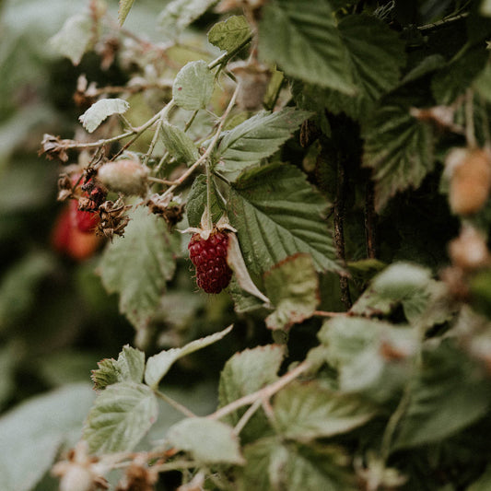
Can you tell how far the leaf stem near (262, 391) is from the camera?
Somewhere near 0.243 m.
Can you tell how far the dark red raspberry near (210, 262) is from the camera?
Somewhere near 0.288 m.
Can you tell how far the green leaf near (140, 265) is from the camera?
Somewhere near 0.377 m.
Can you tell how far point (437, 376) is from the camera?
Somewhere near 0.211 m.
